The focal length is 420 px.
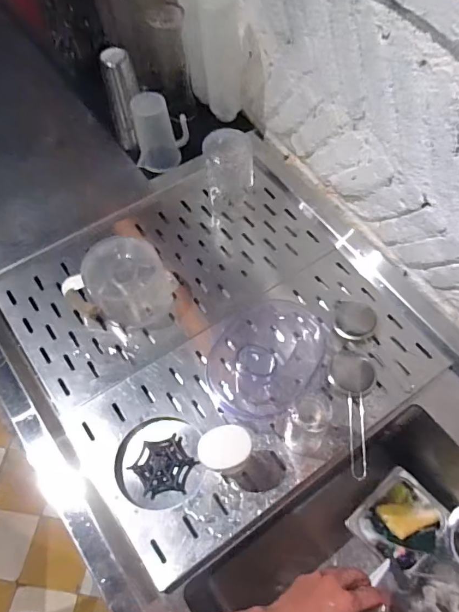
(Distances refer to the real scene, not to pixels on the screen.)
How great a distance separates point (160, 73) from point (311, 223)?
49.1cm

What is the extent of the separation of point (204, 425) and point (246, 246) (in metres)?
0.375

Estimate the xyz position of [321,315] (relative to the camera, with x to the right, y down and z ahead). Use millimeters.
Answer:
(173, 19, 776)

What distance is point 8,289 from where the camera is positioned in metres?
0.843

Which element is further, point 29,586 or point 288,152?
point 29,586

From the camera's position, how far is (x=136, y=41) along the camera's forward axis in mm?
991

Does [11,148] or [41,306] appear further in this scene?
[11,148]

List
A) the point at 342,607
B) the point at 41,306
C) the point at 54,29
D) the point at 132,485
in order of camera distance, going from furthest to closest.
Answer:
the point at 54,29 > the point at 41,306 > the point at 132,485 > the point at 342,607

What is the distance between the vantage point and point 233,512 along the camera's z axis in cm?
60.9

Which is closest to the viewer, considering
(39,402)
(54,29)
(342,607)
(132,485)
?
(342,607)

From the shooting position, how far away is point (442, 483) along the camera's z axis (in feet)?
2.644

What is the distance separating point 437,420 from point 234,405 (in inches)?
13.79

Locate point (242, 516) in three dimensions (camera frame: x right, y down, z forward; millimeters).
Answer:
(19, 319, 605)

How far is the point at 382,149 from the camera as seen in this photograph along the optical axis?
0.776 meters

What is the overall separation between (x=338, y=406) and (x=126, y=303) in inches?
16.60

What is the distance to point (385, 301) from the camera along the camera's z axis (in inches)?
30.61

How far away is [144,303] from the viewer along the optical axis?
0.797 meters

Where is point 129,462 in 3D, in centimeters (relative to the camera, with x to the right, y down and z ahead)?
(-15.9, 25.0, 66.1)

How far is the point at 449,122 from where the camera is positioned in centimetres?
62.9

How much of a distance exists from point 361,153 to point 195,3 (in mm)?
431

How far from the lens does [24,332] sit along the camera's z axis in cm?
78.9

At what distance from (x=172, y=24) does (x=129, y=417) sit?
2.578ft

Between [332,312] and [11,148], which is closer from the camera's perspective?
[332,312]
